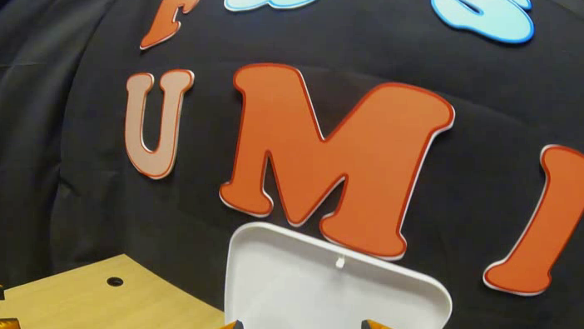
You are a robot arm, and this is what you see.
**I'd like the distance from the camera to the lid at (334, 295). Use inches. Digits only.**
7.3

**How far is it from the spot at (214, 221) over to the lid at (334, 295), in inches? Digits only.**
15.5

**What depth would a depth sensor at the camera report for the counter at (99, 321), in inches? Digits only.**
16.7

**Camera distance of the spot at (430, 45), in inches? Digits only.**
12.6

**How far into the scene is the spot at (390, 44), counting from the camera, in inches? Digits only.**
13.5

